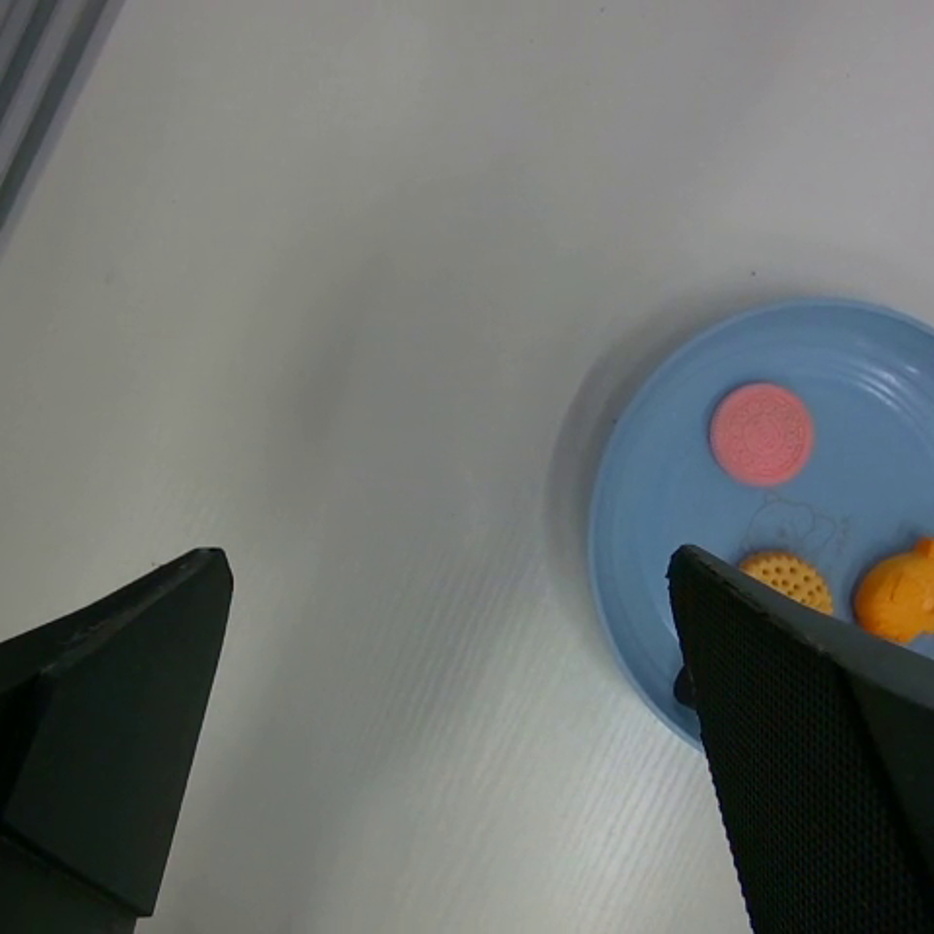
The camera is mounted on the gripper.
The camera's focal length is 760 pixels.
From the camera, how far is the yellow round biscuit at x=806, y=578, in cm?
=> Maybe 32.3 cm.
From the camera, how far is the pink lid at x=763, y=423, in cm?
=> Maybe 32.7 cm.
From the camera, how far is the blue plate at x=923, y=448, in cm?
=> Maybe 33.2 cm.
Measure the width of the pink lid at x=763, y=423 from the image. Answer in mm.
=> I'd estimate 44 mm.
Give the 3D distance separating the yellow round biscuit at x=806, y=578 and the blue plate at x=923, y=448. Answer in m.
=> roughly 0.080 m
